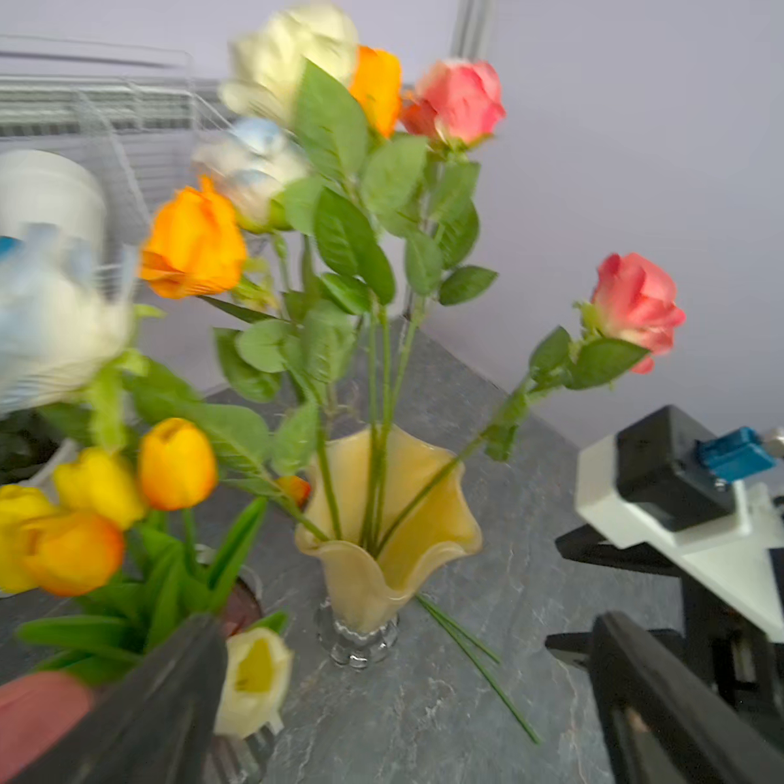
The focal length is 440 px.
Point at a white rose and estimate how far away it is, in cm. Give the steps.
Location: (252, 161)
Edges: (221, 194), (291, 141)
Size in the image = √((291 − 221)² + (194 − 141)²) = 88 px
Real size ≈ 5.2 cm
Distance = focal length × real size ÷ size in the image = 440 × 5.2 ÷ 88 = 26.0 cm
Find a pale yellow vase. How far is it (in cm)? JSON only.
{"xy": [370, 583], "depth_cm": 31.2}
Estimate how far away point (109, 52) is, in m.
0.41
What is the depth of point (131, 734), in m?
0.07
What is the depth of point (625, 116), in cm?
58.1
